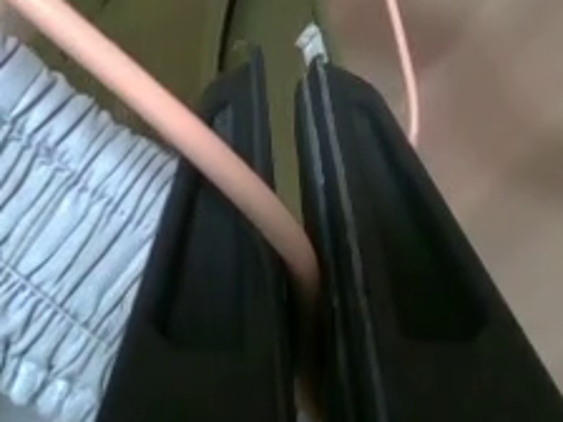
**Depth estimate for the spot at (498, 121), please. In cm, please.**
60.9 centimetres

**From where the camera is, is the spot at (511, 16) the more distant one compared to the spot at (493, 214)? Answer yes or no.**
No

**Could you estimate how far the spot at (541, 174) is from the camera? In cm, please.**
62.8 centimetres

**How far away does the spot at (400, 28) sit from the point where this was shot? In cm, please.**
58.0 centimetres

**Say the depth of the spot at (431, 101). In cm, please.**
61.6 centimetres

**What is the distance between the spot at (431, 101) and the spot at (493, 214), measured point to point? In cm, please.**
11.3 centimetres

